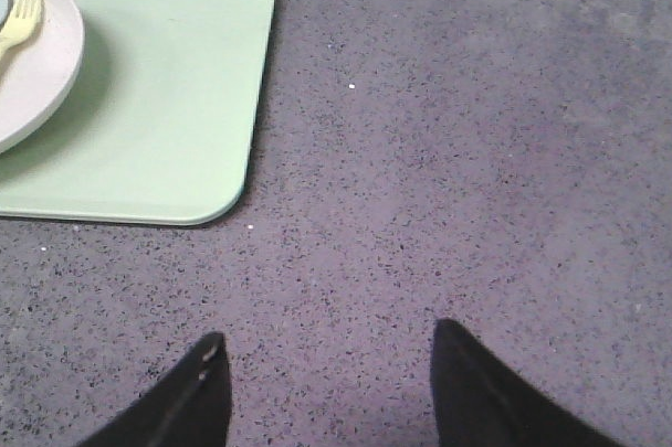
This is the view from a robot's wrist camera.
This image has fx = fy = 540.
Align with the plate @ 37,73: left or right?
left
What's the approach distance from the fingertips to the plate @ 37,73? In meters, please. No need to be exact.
about 0.32 m
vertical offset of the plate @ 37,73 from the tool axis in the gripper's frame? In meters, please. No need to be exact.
up: 0.03 m
